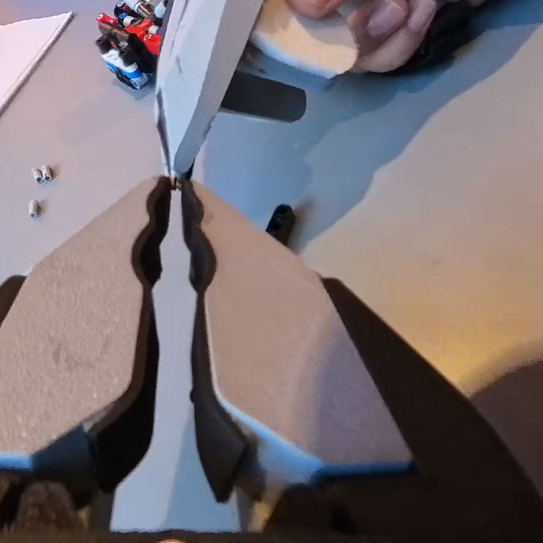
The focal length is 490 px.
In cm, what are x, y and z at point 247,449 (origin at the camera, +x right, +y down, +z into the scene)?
(-0.4, 2.4, 7.1)

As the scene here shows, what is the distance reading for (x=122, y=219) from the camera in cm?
10.7

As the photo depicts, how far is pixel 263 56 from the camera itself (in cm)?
15.3

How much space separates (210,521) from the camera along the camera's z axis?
160 millimetres

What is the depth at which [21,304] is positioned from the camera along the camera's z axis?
0.271ft

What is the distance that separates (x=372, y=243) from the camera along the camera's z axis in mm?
196

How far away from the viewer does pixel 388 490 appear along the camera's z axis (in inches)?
2.67

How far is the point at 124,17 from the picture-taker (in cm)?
29.2

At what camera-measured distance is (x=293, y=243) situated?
0.673ft

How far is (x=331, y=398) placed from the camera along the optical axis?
7.7 cm

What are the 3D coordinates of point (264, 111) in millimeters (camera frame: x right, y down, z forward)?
(-4, -62, 189)
